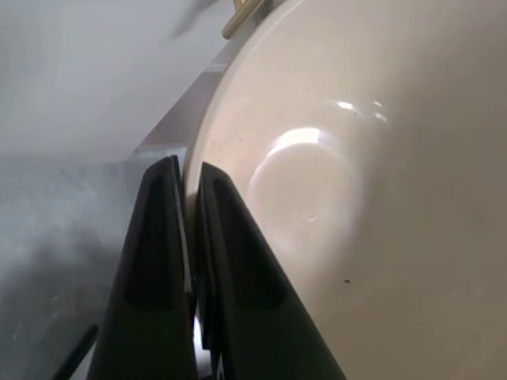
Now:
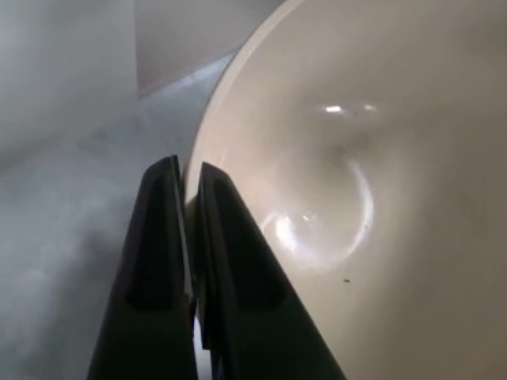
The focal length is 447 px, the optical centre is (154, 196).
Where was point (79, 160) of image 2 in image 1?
[56, 183]
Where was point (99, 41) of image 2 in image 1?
[145, 107]
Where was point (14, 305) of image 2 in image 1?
out of view
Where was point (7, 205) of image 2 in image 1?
out of view
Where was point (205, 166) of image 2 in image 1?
on the gripper
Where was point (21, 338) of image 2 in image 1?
out of view
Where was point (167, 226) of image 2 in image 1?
on the gripper
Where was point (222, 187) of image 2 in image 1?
on the gripper
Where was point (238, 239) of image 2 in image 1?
on the gripper
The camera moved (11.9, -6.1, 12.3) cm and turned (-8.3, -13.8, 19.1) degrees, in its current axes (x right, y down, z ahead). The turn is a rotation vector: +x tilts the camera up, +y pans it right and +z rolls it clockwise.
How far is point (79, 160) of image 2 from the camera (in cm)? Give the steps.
Match in image 1: (56, 183)
Lens distortion: small
Without the rotation = (56, 183) rotated by (8.3, 13.8, -19.1) degrees = (153, 134)
Shift in x = 153 - 79 = 74 px
Pixels from centre = 153 - 154 = -1 px
Depth = (focal length * move right - pixels from centre * move ahead) / shift = (447 * 11.9 - (-1) * 12.3) / 74 = (5319.3 - (-12.3)) / 74 = 5331.6 / 74 = 72.0 cm
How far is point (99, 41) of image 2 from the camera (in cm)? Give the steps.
Match in image 1: (145, 107)
Lens distortion: small
Without the rotation = (145, 107) rotated by (8.3, 13.8, -19.1) degrees = (212, 26)
Shift in x = 212 - 99 = 113 px
Pixels from centre = 212 - 154 = 58 px
Depth = (focal length * move right - pixels from centre * move ahead) / shift = (447 * 11.9 - 58 * 12.3) / 113 = (5319.3 - 713.4) / 113 = 4605.9 / 113 = 40.8 cm
